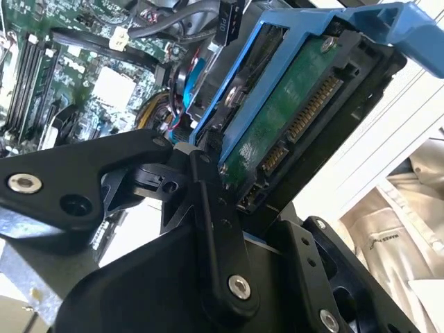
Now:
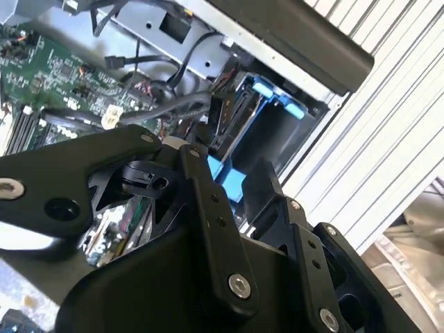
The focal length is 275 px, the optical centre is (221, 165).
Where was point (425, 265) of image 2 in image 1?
[425, 209]
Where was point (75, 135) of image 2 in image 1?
[82, 69]
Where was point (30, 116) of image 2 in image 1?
[36, 46]
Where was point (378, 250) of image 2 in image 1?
[380, 195]
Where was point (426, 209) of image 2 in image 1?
[434, 157]
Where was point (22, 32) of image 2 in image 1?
out of view
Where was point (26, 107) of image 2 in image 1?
[30, 35]
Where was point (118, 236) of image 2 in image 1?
hidden
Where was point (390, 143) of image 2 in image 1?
[405, 82]
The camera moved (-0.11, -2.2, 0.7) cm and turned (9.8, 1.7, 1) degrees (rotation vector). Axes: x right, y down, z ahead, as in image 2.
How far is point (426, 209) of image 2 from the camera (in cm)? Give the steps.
Match in image 1: (434, 157)
Lens distortion: small
Corrected for the turn = (434, 157) rotated by (-9.8, -1.7, -1) degrees = (423, 200)
Disparity in y = 200 - 209 = -9 px, too small to triangulate
Depth ≈ 71.1 cm
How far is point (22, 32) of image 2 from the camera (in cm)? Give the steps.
Match in image 1: out of view, so can't triangulate
Depth ≈ 30.3 cm
